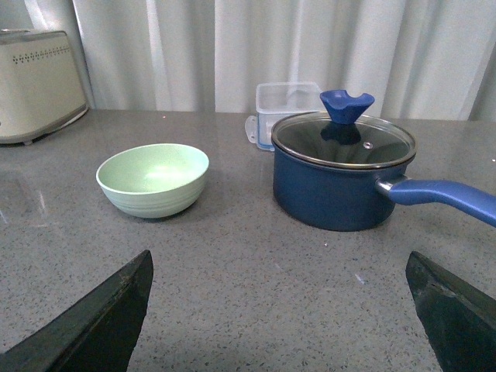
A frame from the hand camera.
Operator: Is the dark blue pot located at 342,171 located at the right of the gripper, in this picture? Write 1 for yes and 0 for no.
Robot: 1
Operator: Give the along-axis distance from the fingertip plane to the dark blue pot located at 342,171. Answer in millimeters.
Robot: 204
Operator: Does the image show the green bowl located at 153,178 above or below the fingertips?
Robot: above
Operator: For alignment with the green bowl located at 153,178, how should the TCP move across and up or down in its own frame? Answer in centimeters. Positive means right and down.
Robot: [-14.4, 13.5]
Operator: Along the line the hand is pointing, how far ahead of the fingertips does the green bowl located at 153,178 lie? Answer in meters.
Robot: 0.310
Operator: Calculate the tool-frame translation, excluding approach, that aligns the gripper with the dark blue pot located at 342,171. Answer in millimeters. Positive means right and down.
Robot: [87, 71]
